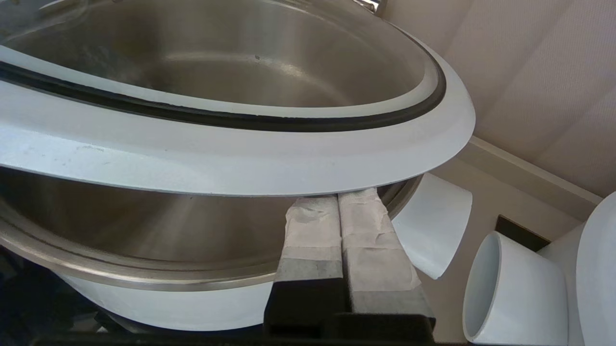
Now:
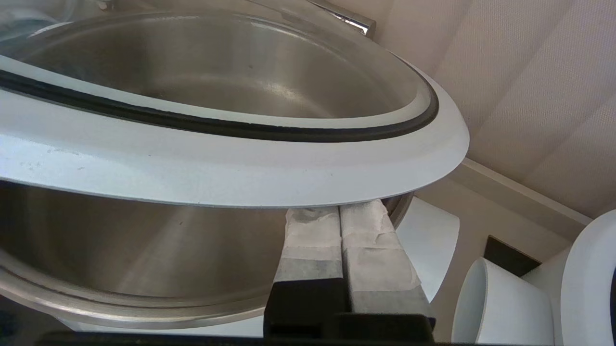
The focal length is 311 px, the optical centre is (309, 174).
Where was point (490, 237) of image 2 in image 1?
[500, 217]
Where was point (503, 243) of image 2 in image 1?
[513, 222]
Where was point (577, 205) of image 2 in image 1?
[589, 185]
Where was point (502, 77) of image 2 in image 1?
[517, 52]
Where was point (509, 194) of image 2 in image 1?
[520, 174]
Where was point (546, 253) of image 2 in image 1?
[556, 232]
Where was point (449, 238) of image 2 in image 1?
[463, 211]
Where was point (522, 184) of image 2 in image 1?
[533, 164]
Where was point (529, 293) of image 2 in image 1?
[543, 266]
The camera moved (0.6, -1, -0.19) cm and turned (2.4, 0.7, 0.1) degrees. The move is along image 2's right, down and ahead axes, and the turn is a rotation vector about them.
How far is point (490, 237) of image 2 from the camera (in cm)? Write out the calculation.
Same point in image 1: (500, 217)
Lens distortion: small
Without the rotation = (500, 217) rotated by (-2.4, -0.7, -0.1) degrees = (496, 230)
Disparity in y = 230 - 237 = -7 px, too small to triangulate
Depth ≈ 35.4 cm
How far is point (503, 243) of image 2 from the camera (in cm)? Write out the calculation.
Same point in image 1: (513, 222)
Lens distortion: small
Without the rotation = (513, 222) rotated by (-2.4, -0.7, -0.1) degrees = (509, 235)
Disparity in y = 235 - 243 = -8 px, too small to triangulate
Depth ≈ 35.2 cm
